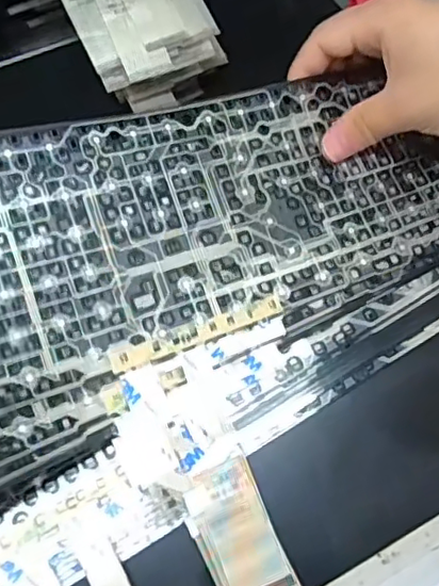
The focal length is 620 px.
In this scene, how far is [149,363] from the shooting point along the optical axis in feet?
0.965

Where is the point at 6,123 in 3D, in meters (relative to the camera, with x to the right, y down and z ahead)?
(-0.142, -0.115, 0.426)

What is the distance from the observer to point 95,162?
308 millimetres

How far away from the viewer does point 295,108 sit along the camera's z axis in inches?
13.56

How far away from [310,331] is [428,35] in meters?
0.155

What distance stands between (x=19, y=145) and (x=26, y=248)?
0.050 metres

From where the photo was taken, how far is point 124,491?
28.1 cm

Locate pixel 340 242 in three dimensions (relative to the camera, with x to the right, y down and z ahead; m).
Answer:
(0.065, -0.027, 0.327)

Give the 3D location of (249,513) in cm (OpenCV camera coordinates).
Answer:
(1.4, 9.7, 28.0)

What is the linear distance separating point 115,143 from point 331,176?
4.65 inches

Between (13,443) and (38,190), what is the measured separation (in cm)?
11.3

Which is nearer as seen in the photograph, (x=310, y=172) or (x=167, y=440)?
(x=167, y=440)

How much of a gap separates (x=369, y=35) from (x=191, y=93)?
115mm

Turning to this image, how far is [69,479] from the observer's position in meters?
0.286

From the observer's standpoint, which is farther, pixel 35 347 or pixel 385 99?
pixel 385 99

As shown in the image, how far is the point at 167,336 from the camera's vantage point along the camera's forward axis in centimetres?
29.9

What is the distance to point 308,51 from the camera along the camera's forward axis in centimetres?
33.8

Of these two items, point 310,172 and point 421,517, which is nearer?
point 421,517

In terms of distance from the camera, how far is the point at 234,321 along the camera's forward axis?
30.6 centimetres

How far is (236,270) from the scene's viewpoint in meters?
0.315

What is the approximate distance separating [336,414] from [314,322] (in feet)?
0.152
